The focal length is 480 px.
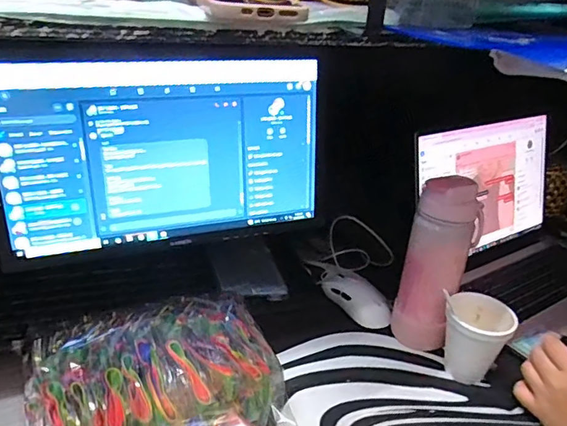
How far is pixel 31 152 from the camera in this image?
0.575 m

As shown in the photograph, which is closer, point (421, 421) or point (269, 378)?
point (269, 378)

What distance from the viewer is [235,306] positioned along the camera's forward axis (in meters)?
0.590

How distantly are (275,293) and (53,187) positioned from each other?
320 millimetres

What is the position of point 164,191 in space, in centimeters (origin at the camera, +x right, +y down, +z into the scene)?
(-16.0, -3.0, 64.9)

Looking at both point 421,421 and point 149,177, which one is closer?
point 421,421

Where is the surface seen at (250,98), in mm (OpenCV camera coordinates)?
(-46, -156, 662)

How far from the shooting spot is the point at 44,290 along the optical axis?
0.645 m

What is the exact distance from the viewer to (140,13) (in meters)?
0.350

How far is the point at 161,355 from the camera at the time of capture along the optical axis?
1.619 feet

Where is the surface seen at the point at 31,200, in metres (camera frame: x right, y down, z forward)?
(-0.309, -0.015, 0.592)

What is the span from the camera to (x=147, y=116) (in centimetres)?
61.6

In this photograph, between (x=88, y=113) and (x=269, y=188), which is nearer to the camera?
(x=88, y=113)

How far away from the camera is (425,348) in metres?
0.636

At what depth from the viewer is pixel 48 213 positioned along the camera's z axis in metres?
0.604

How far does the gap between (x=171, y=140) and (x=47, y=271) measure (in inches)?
9.52

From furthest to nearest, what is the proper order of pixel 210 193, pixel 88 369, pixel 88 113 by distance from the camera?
pixel 210 193
pixel 88 113
pixel 88 369

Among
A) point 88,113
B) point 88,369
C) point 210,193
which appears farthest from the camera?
point 210,193

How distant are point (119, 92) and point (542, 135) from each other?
74.4 cm

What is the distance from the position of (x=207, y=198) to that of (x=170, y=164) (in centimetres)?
7.0

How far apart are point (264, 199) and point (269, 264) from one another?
0.352 feet

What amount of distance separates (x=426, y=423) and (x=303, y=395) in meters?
0.138

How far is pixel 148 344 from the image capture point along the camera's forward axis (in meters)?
0.502
